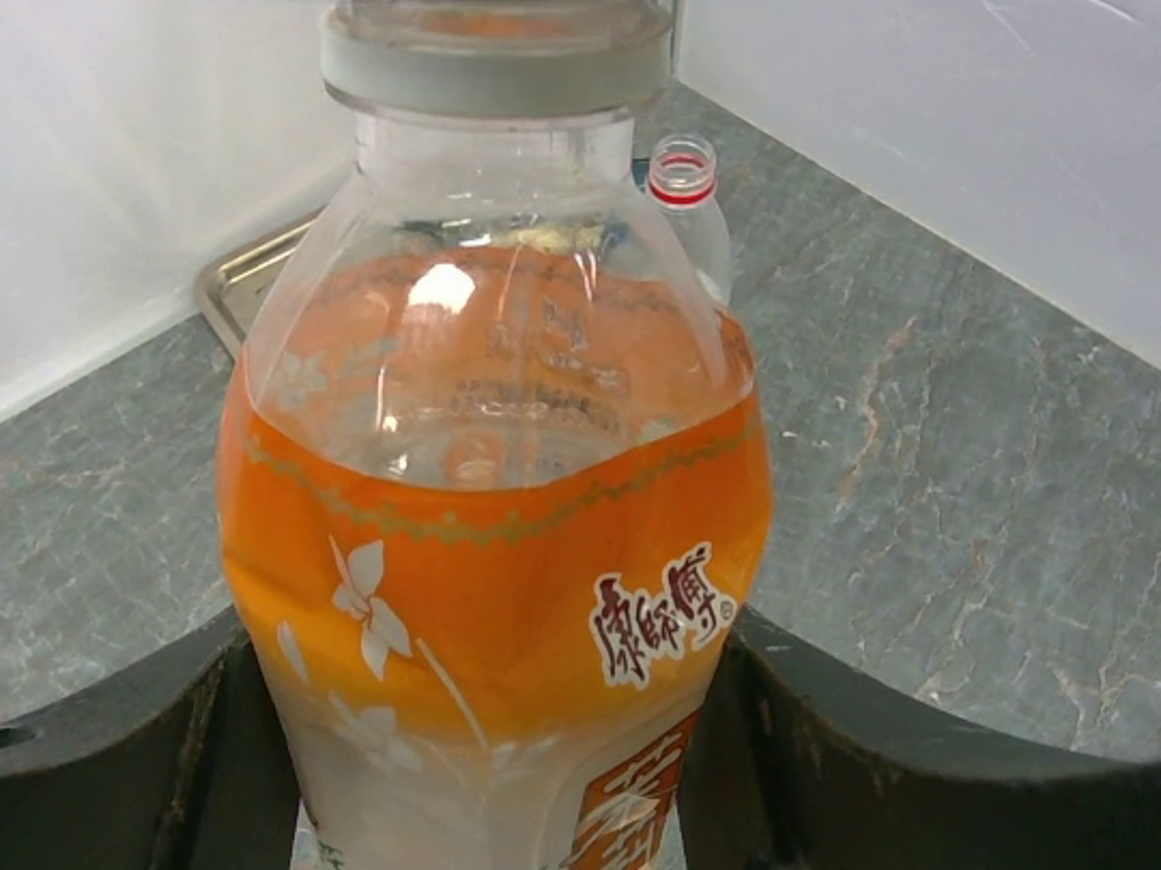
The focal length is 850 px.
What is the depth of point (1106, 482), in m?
0.528
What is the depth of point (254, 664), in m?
0.104
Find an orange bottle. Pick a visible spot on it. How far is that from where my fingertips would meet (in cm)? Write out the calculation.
Where the fingertips would meet: pixel (493, 578), depth ≈ 14.9 cm
Orange bottle: pixel (491, 578), depth ≈ 7.8 cm
Ahead = object depth − fingertip depth = 7.8 − 14.9 = -7.1 cm
Right of the fingertips ≈ 0.1 cm
Down from the fingertips ≈ -0.9 cm
Distance = √(ahead² + right² + down²) = √((-7.1)² + 0.1² + (-0.9)²) = 7.2 cm
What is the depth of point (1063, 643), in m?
0.474
